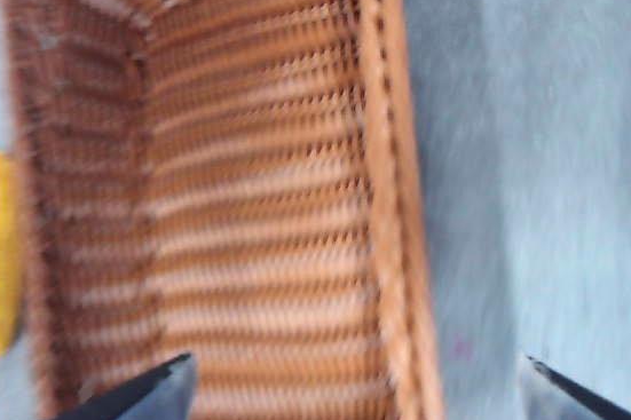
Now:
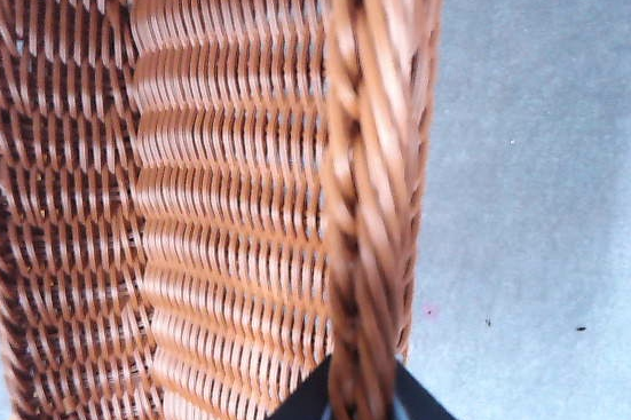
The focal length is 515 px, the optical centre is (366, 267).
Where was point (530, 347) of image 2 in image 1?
[612, 385]
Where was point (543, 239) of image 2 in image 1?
[612, 228]
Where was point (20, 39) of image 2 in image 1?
out of view
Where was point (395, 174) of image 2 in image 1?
moved
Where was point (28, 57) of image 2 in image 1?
out of view
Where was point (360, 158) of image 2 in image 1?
moved
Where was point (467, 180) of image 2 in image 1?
[491, 157]
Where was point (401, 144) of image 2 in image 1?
moved
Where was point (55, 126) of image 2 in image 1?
out of view
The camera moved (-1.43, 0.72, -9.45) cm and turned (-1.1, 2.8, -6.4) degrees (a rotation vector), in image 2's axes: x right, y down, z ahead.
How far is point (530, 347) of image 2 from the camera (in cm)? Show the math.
Match in image 1: (612, 385)
Lens distortion: small
With the camera's turn undone = (612, 385) rotated by (1.1, -2.8, 6.4) degrees = (567, 397)
Shift in y = 397 - 347 = 50 px
Pixels from centre = 397 - 267 = 130 px
Depth = (focal length × move down - pixels from centre × move ahead) / shift = (515 × 0.72 - 130 × (-9.45)) / 50 = (370.8 - (-1228.5)) / 50 = 1599.3 / 50 = 32.0 cm
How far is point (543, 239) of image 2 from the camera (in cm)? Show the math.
Match in image 1: (612, 228)
Lens distortion: small
With the camera's turn undone = (612, 228) rotated by (1.1, -2.8, 6.4) degrees = (585, 245)
Shift in x = 585 - 543 = 42 px
Pixels from centre = 585 - 366 = 219 px
Depth = (focal length × move right - pixels from centre × move ahead) / shift = (515 × (-1.43) - 219 × (-9.45)) / 42 = (-736.45 - (-2069.55)) / 42 = 1333.1 / 42 = 31.7 cm
